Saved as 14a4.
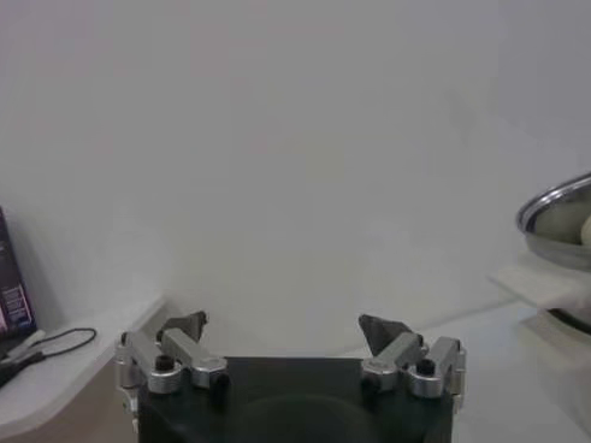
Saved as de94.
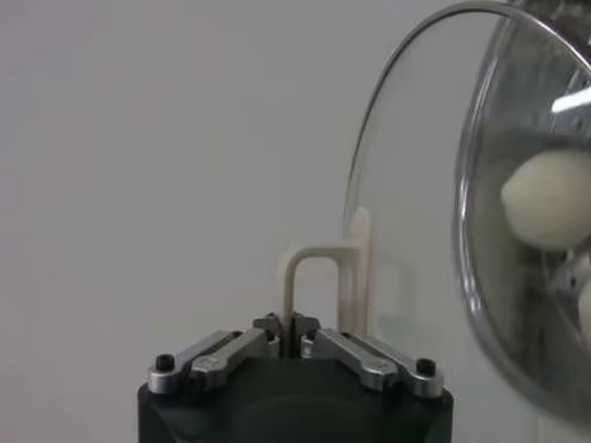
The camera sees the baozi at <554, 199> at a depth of 296 millimetres.
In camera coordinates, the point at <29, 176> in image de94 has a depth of 535 millimetres.
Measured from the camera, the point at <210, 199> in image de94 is 546 millimetres away.
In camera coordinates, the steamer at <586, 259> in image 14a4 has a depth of 298 millimetres.
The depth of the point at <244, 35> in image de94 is 541 millimetres.
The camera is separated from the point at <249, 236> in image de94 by 547 millimetres.
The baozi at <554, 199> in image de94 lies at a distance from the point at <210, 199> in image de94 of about 395 millimetres.
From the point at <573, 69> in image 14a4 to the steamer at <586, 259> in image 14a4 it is 443 millimetres.
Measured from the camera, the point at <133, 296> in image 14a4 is 724 millimetres away.
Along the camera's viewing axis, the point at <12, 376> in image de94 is 533 millimetres out.
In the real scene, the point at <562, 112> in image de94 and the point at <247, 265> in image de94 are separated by 385 millimetres, point to point.
